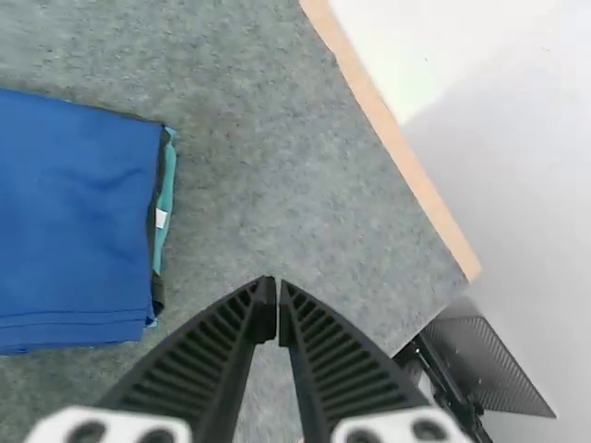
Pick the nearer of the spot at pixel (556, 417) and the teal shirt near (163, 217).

teal shirt near (163, 217)

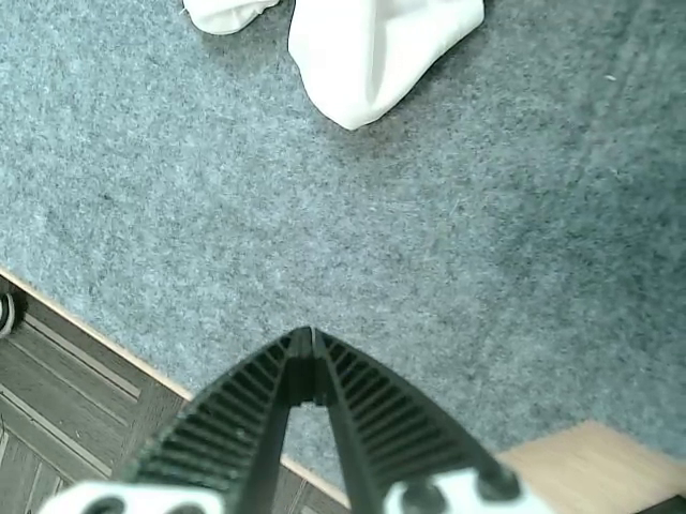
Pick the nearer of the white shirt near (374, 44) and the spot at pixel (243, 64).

white shirt near (374, 44)

